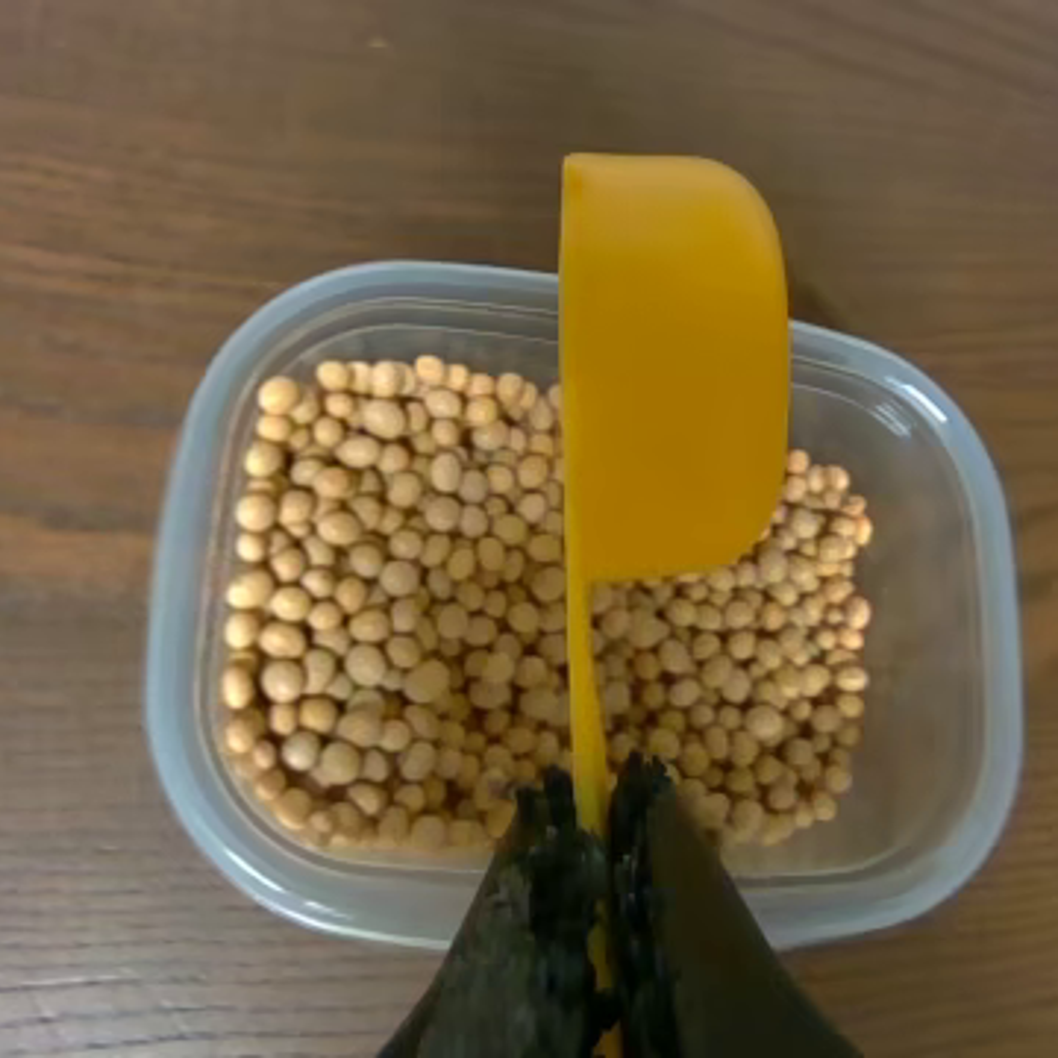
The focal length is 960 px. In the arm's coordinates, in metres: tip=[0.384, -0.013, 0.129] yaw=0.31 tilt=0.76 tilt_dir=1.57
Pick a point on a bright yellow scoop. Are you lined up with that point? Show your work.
Bright yellow scoop: at (677, 318)
Spot straight below the gripper: (570, 873)
Error right in the picture ≈ 0.013 m
Error up in the picture ≈ 0.063 m
Picture right, in the arm's axes = (cos(yaw), sin(yaw)) = (cos(0.31), sin(0.31)) = (0.952, 0.305)
Picture up, in the arm's axes = (-sin(yaw), cos(yaw)) = (-0.305, 0.952)
Move = error right × picture right + error up × picture up = 0.013 × (0.952, 0.305) + 0.063 × (-0.305, 0.952) = (-0.007, 0.064) m
New position = tip + move = (0.384, -0.013) + (-0.007, 0.064) = (0.377, 0.051) m
Length of the move = √((-0.007)² + 0.064²) = 0.064 m
Lined up (within 0.02 m)? 0.064 ≥ 0.02, so no
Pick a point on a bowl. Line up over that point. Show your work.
Bowl: at (871, 865)
Spot straight below the gripper: (570, 873)
Error right in the picture ≈ 0.080 m
Error up in the picture ≈ -0.005 m
Picture right, in the arm's axes = (cos(yaw), sin(yaw)) = (cos(0.31), sin(0.31)) = (0.952, 0.305)
Picture up, in the arm's axes = (-sin(yaw), cos(yaw)) = (-0.305, 0.952)
Move = error right × picture right + error up × picture up = 0.080 × (0.952, 0.305) + (-0.005) × (-0.305, 0.952) = (0.078, 0.020) m
New position = tip + move = (0.384, -0.013) + (0.078, 0.020) = (0.462, 0.007) m
Length of the move = √(0.078² + 0.020²) = 0.081 m
Already lined up (within 0.02 m)? 0.081 ≥ 0.02, so no
